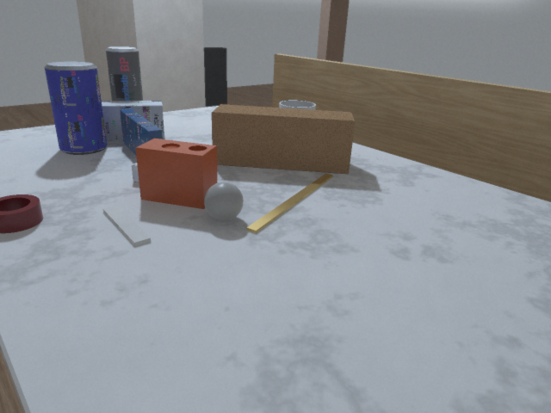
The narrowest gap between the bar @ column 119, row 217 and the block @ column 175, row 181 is 1.2 inches.
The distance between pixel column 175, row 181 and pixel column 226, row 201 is 3.0 inches.
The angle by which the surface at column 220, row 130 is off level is 90 deg.
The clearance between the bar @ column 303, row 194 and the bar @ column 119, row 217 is 3.6 inches.
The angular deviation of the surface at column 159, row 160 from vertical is 0 deg.
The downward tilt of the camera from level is 25 deg.
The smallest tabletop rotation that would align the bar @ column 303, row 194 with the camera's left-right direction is 60 deg.
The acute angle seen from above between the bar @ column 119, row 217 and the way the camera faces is 40 deg.
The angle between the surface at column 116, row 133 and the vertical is 0 deg.
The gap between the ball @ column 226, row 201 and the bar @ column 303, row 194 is 0.7 inches.
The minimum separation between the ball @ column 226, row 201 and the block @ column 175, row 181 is 0.5 inches.
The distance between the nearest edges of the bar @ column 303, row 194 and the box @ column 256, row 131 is 0.4 inches.
